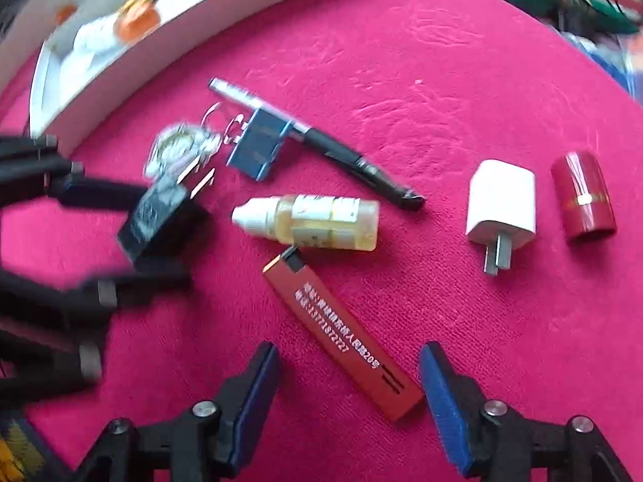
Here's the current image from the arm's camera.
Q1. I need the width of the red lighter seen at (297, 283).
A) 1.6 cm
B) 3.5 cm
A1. A)

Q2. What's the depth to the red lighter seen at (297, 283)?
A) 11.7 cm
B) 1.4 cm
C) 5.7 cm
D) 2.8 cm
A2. A)

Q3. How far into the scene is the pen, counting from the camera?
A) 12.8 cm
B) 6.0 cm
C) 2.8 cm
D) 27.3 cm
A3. A)

